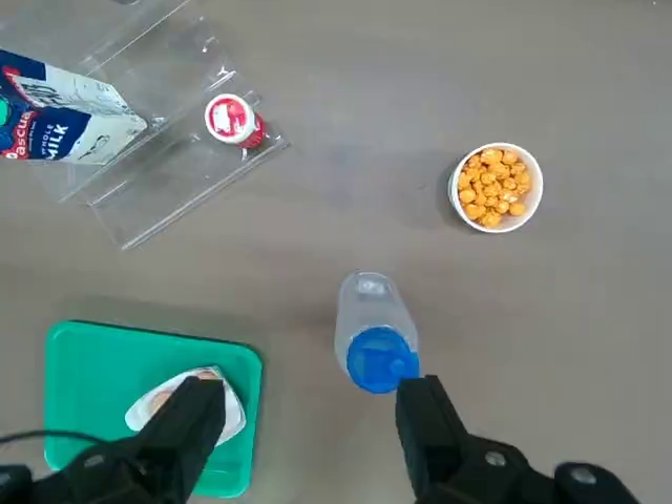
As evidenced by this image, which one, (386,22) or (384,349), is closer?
(384,349)

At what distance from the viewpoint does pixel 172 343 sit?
62.6 cm

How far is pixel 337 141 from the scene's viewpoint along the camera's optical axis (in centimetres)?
58.4

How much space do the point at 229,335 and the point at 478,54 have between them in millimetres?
550

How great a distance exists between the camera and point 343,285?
60.8 centimetres

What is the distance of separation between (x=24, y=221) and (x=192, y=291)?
0.275 m

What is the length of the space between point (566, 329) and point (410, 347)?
37.3cm

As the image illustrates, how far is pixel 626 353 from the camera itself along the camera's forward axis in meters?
0.625

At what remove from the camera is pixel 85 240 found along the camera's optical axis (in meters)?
0.616

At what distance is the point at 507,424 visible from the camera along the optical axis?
0.650 metres

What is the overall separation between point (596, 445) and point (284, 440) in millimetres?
508

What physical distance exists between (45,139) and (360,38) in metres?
0.405

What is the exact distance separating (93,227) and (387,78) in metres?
0.489

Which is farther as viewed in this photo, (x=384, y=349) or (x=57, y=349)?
(x=57, y=349)

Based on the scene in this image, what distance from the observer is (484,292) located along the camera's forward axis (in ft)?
2.018

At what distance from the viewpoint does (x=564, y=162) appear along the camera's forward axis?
1.904ft

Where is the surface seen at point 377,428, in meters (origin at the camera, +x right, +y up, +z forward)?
(0.062, -0.280, 0.656)

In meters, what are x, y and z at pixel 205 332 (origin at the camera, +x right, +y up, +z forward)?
(-0.210, -0.119, 0.636)

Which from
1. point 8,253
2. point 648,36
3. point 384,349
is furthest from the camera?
point 8,253

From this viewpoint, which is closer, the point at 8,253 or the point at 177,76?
the point at 177,76

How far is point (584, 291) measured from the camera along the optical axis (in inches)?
24.04

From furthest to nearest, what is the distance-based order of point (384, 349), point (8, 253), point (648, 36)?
point (8, 253), point (648, 36), point (384, 349)

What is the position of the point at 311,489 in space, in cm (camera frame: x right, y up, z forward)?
(-4.7, -39.2, 67.7)
